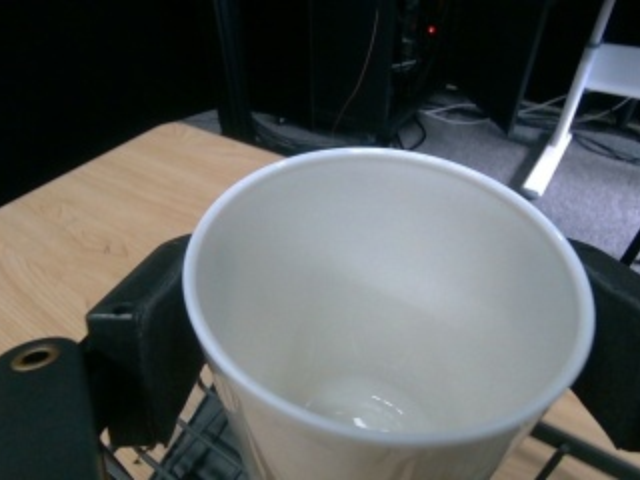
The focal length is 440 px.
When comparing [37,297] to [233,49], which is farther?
[233,49]

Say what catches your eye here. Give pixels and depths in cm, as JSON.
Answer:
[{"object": "white paper cup", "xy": [385, 301], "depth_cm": 12.1}]

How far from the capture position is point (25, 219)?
1.336 ft

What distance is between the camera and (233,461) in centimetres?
21.0

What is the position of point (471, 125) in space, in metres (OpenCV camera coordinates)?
(0.627, -0.478, 1.789)

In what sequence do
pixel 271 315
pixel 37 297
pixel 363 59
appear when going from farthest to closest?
pixel 363 59 → pixel 37 297 → pixel 271 315

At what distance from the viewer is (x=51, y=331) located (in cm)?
30.9

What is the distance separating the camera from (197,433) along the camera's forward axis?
0.718ft

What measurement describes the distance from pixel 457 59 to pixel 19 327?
1917 millimetres

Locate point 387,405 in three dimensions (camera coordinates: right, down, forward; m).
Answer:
(0.022, 0.053, 0.139)

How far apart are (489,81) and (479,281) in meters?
1.728

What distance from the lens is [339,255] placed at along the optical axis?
0.111 meters

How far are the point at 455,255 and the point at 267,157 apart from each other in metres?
0.405

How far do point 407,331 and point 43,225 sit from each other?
394 millimetres

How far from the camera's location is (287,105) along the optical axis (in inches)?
59.90

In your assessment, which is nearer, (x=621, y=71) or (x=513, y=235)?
(x=513, y=235)

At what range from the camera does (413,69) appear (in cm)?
166.1

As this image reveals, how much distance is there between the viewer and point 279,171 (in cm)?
9.0
